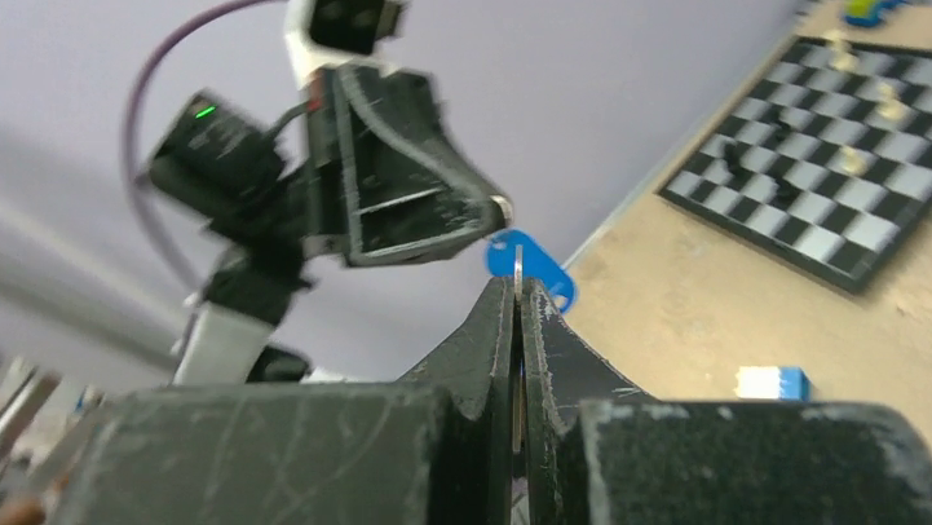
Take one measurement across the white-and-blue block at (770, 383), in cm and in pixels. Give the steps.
Actual span ~ 6.5 cm
Edges: (737, 383), (809, 383)
Apparent span = 809 - 737 = 72 px
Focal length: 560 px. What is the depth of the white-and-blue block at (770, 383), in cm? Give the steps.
Depth = focal length * actual span / apparent span = 560 * 6.5 / 72 = 50.6 cm
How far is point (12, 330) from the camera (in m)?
0.640
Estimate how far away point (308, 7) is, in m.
0.283
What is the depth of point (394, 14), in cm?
30.8
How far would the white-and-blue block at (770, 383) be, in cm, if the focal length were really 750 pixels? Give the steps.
Depth = focal length * actual span / apparent span = 750 * 6.5 / 72 = 67.7 cm
